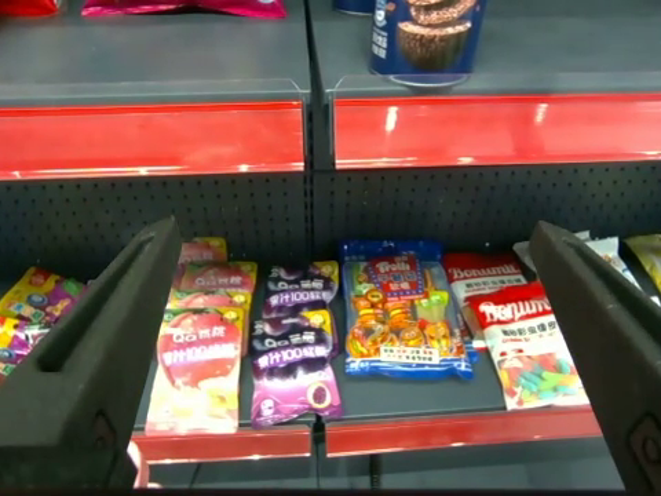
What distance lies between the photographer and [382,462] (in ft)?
2.90

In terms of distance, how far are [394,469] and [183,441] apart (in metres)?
0.51

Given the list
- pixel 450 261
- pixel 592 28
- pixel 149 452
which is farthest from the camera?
pixel 450 261

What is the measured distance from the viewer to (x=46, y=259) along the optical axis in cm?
70.6

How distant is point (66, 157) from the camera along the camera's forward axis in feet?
0.84

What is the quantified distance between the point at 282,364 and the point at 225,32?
390 millimetres

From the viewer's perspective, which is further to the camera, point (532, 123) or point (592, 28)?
point (592, 28)

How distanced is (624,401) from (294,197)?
1.947ft

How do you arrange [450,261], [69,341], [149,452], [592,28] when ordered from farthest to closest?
[450,261] > [149,452] > [592,28] > [69,341]

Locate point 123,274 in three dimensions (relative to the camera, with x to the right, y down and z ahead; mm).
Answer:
(-46, 6, 98)

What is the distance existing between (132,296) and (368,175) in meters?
0.57

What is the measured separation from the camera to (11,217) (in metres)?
0.65

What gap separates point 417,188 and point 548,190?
0.21m

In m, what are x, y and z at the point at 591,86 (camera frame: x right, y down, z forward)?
(0.150, -0.093, 0.260)

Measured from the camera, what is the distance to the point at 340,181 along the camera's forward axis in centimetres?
64.9

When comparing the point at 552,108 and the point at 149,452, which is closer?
the point at 552,108

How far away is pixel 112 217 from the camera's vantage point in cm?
66.1

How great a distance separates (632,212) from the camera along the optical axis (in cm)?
74.9

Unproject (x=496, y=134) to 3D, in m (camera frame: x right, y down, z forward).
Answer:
(0.097, -0.066, 0.264)

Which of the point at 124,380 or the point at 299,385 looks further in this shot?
the point at 299,385

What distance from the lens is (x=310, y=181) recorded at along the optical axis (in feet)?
2.12

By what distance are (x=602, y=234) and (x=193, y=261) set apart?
0.69 metres

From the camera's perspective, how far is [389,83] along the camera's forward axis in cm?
25.9
